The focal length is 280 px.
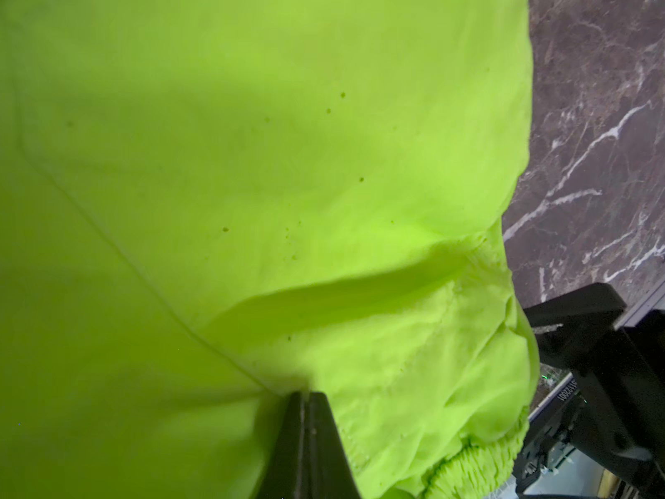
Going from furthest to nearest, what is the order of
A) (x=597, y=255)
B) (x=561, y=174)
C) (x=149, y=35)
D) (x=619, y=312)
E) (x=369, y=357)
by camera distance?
1. (x=597, y=255)
2. (x=561, y=174)
3. (x=619, y=312)
4. (x=369, y=357)
5. (x=149, y=35)

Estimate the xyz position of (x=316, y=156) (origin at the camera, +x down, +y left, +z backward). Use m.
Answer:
(-0.026, 0.005, -0.081)

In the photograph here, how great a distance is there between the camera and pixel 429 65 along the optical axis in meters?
0.084

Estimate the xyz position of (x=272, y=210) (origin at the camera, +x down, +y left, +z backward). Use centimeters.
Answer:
(-1.1, 1.8, -8.3)

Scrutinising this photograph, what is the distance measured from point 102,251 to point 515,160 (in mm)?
141

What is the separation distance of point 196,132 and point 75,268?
45 millimetres

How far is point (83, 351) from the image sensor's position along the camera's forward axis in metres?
0.070

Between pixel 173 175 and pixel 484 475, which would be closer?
pixel 173 175

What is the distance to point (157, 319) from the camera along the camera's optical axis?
3.06 inches

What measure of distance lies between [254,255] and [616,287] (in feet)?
1.385

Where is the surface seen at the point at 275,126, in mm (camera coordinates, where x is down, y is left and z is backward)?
(-31, 16, -75)

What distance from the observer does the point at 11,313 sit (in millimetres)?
62

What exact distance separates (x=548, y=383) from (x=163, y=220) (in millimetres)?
383

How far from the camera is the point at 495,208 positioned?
118mm

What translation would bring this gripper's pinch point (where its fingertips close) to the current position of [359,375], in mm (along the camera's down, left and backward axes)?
(-6, -17, -10)

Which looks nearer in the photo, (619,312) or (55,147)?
(55,147)

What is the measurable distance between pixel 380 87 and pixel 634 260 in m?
0.427

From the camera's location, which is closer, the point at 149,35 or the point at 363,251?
the point at 149,35

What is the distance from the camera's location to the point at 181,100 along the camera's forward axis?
0.065 meters

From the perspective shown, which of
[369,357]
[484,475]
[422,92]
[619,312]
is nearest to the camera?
[422,92]

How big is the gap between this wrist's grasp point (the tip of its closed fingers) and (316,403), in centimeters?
1.2

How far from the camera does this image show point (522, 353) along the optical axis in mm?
137

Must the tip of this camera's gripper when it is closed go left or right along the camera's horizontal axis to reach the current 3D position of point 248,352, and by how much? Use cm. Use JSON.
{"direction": "left", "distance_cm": 1.9}

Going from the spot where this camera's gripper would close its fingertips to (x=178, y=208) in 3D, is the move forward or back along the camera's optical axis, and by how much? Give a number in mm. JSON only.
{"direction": "back", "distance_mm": 22}

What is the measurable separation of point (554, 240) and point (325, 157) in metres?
0.235

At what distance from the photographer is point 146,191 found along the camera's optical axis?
0.069 meters

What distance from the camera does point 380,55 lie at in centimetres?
7.8
